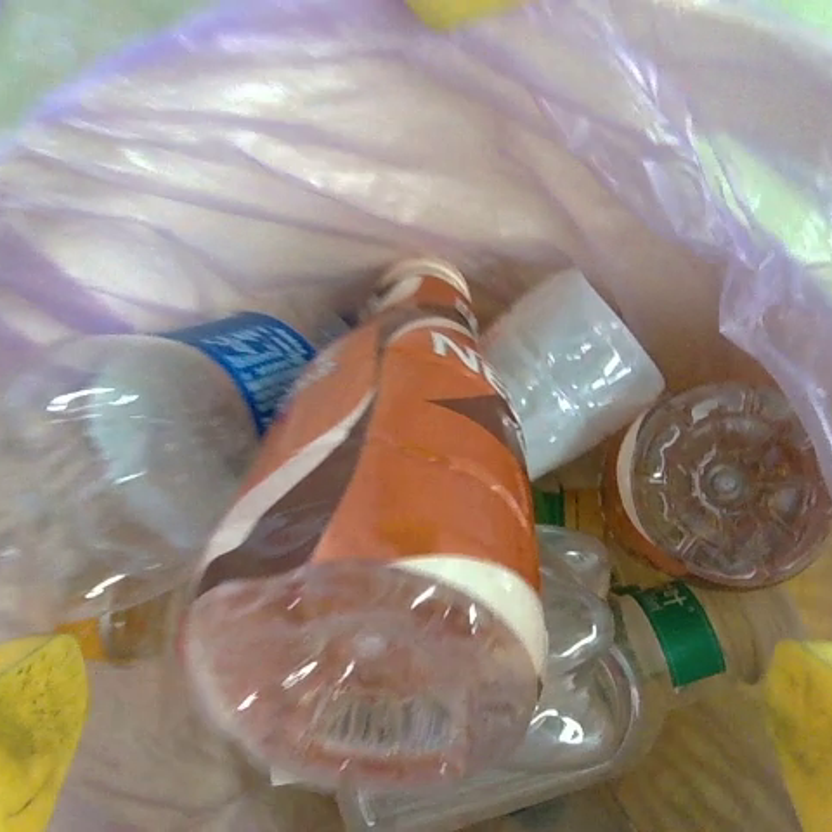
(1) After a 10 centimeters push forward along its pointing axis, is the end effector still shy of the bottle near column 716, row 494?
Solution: No
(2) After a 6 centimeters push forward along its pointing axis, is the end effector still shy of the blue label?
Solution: Yes
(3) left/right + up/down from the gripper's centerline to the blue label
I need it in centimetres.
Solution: left: 4.2; up: 0.0
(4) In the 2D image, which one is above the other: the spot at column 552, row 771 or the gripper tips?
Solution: The gripper tips
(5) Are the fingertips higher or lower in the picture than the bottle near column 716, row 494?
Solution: Lower
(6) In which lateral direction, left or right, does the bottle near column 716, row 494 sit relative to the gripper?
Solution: right
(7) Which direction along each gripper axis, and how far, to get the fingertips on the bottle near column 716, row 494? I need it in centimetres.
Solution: right: 8.0; down: 3.7; forward: 8.5
